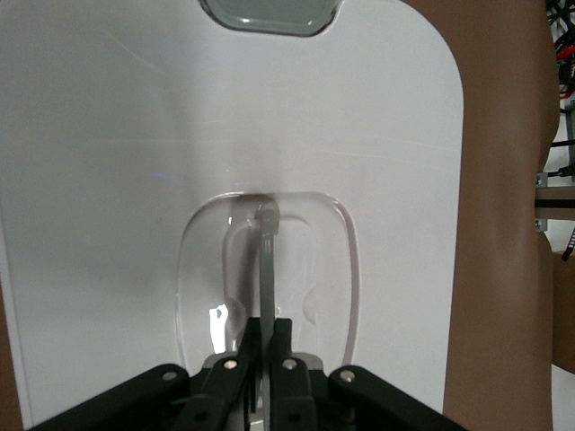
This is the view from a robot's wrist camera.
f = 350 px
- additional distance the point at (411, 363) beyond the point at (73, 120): 65 mm
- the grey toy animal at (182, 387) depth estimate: Grey toy animal not visible
